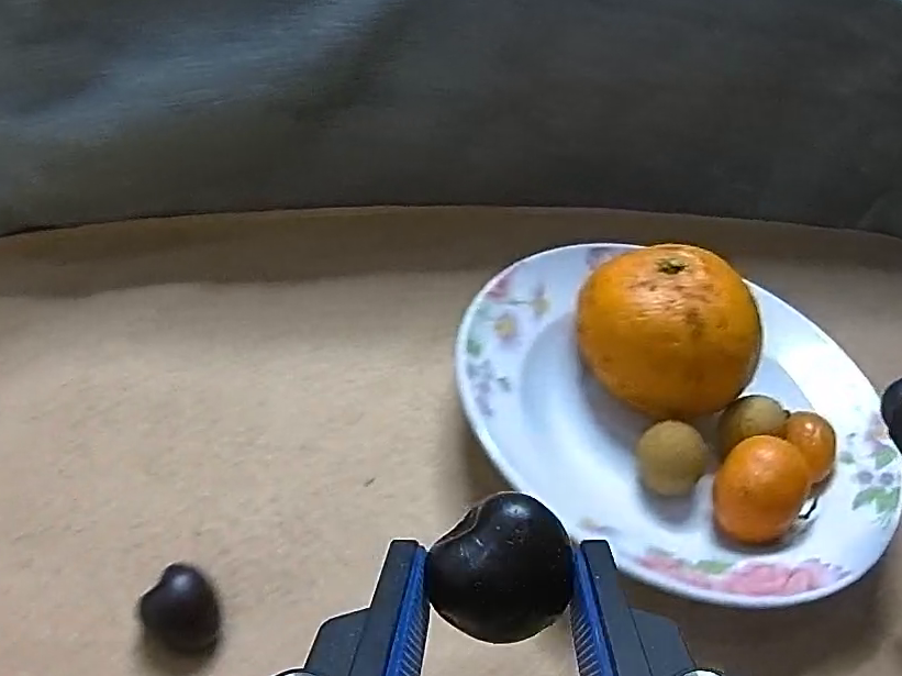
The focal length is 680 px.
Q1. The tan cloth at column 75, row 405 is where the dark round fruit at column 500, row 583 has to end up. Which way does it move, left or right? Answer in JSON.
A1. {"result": "left"}

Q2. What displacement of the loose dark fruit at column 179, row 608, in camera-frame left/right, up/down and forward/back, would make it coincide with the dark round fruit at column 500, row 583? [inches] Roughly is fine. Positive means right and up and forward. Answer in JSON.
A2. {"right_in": 3, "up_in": 1, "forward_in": -2}

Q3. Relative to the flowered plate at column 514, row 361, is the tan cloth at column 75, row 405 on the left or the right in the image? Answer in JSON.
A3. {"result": "left"}

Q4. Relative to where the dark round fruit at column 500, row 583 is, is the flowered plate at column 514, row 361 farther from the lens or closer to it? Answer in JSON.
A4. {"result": "farther"}

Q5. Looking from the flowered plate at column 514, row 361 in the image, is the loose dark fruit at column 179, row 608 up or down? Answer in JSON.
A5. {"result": "down"}

